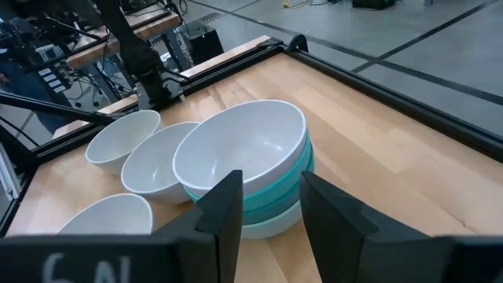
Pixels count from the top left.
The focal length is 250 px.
How far ahead, along the approach direction, is the white bowl at (147, 176) from the gripper fingers? Round it. Use a full sentence.
=> The fingertips would draw level with the white bowl at (147, 176) after a forward move of 27 cm.
